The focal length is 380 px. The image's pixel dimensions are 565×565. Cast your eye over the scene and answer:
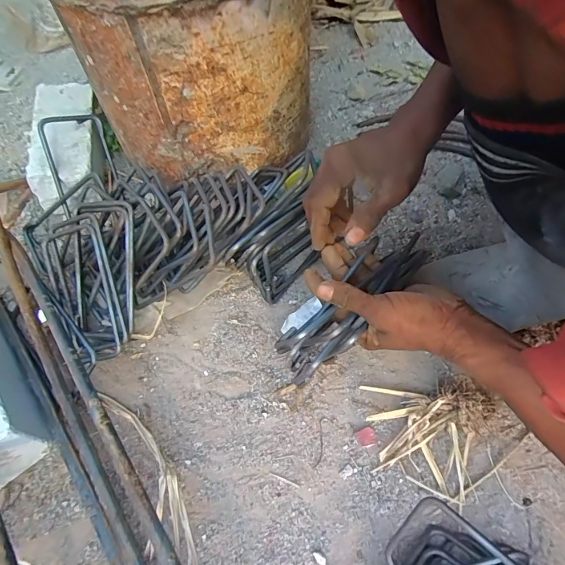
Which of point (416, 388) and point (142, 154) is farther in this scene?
point (142, 154)

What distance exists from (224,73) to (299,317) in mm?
261

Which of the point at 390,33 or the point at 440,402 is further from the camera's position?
the point at 390,33

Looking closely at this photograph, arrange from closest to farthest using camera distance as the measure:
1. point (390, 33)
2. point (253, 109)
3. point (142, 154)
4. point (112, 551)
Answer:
point (112, 551), point (253, 109), point (142, 154), point (390, 33)

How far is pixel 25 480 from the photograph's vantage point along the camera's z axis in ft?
1.149

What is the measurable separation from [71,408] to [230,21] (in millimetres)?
385

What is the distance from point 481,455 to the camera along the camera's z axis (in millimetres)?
345

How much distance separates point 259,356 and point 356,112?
452 mm

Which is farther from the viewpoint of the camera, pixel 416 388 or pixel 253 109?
pixel 253 109

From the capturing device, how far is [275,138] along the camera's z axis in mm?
470

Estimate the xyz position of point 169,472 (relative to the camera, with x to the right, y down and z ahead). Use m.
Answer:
(-0.095, 0.160, 0.319)

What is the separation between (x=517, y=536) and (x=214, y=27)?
1.680 ft

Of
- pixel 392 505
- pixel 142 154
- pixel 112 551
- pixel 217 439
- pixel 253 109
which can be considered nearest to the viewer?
pixel 112 551

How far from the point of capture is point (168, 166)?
1.544 feet

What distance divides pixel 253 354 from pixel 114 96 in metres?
0.318

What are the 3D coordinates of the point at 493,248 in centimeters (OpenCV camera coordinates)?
(20.7, -3.3, 37.1)

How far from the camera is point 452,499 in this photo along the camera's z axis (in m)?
0.326

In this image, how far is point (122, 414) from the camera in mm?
371

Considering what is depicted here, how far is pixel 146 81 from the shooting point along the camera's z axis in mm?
378

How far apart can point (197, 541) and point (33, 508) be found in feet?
0.500

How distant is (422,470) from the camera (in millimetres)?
340

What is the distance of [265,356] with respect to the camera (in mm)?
406

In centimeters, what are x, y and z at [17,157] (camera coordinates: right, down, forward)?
(-40.1, -18.9, 57.2)
